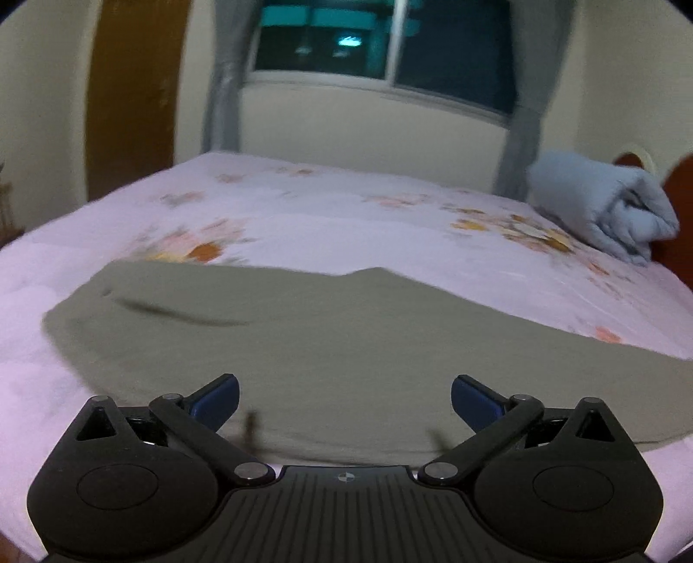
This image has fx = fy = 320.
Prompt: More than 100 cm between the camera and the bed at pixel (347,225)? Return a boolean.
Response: false

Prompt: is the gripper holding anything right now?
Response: No, the gripper is open and nothing is between its fingers.

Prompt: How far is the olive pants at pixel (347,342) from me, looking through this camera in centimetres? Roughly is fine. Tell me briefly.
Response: Looks like 28 cm.

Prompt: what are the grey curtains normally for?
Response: Covering the window for privacy or shade.

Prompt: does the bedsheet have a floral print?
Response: Yes, the pale sheet has flowers printed on it.

